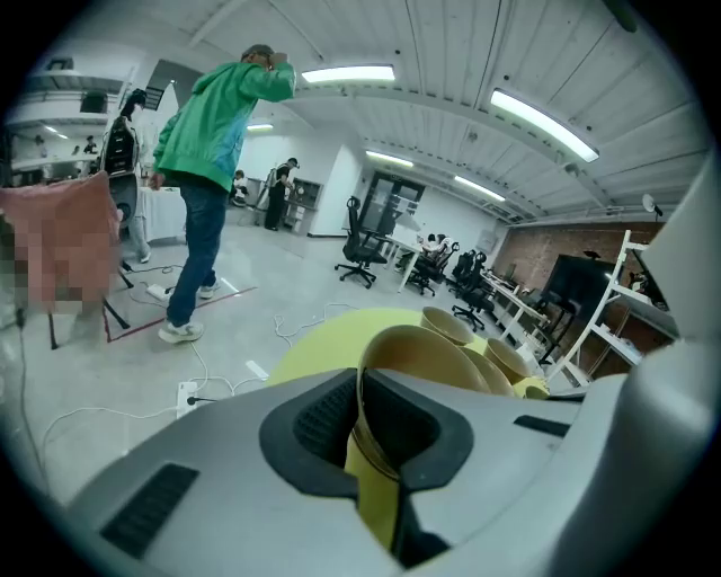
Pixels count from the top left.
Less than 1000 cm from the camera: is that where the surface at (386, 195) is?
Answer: Yes.
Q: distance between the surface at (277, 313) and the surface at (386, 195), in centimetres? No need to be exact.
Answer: About 475 cm apart.
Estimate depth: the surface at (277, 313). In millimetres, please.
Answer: That's 1346 mm.
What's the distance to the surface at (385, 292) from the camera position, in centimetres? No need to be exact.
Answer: 260 cm from the camera.
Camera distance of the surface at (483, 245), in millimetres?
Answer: Close to 4266 mm.
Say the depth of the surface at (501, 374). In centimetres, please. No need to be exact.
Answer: 20 cm or so.
